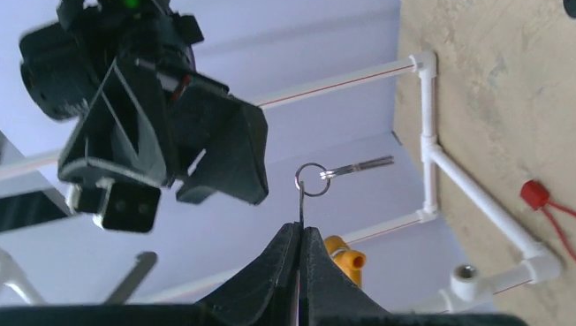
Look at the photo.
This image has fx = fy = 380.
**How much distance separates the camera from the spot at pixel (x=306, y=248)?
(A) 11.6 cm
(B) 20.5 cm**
A

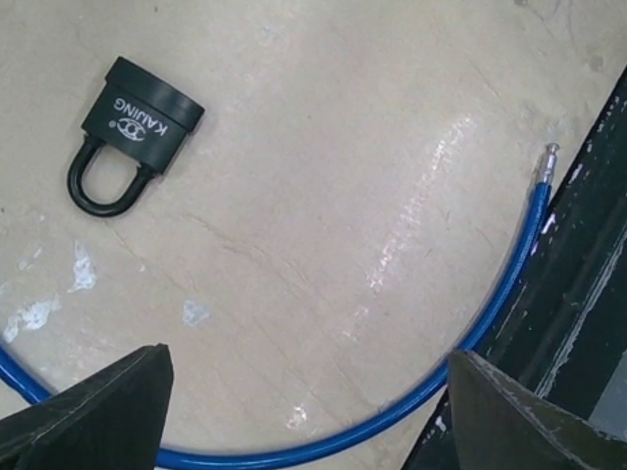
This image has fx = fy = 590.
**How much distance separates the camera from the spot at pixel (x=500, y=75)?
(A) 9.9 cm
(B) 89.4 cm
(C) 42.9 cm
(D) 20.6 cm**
C

